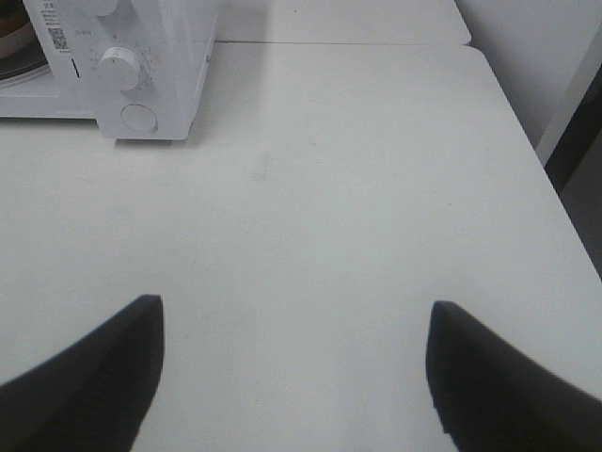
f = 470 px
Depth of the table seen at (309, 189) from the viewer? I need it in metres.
approximately 0.488 m

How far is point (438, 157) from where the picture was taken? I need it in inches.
approximately 20.7 in

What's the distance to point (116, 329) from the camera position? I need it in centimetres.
approximately 9.4 cm

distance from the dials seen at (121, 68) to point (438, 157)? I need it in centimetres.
approximately 33.9 cm

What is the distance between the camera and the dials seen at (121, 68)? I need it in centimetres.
approximately 43.8 cm

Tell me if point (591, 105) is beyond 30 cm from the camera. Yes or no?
yes

